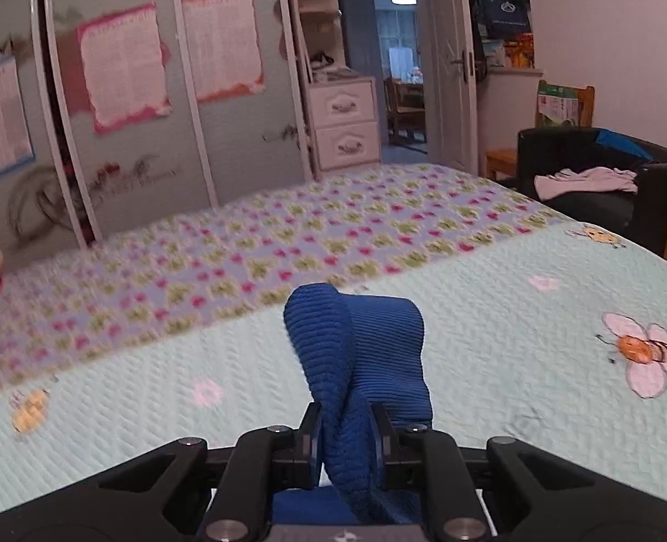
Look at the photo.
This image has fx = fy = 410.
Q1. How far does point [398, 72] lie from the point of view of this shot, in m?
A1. 4.573

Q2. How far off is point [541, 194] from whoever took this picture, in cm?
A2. 148.1

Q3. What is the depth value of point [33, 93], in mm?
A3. 1533

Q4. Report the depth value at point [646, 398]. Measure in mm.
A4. 374

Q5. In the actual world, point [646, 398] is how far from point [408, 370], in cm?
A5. 42.8

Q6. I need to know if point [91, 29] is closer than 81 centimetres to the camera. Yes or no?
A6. no

